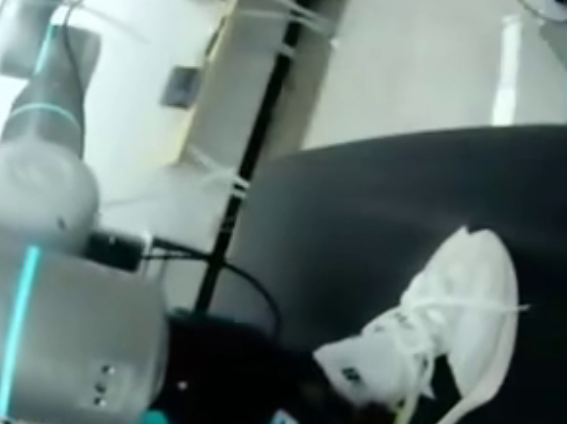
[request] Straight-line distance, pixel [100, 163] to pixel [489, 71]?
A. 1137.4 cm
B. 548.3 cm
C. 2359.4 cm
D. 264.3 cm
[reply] D
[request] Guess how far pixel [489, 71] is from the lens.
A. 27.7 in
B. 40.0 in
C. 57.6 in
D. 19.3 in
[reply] C
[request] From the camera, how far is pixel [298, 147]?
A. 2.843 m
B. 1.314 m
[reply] A
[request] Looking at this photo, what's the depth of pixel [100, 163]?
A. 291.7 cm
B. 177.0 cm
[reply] A
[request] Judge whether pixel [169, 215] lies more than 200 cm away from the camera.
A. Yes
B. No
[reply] A
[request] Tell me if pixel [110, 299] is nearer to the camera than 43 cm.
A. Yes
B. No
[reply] A
